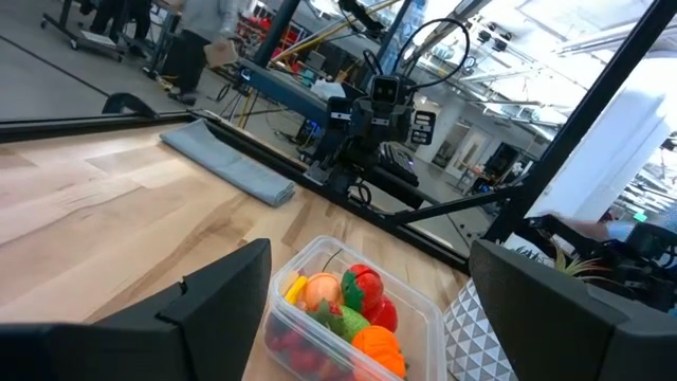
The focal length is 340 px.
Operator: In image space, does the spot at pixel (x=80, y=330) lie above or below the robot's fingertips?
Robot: below
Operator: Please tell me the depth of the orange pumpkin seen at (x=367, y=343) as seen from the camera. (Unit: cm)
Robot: approx. 29.8 centimetres
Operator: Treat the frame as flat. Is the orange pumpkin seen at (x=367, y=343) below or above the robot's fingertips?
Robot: below
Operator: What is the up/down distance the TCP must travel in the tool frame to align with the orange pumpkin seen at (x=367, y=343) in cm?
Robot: 16.9 centimetres down
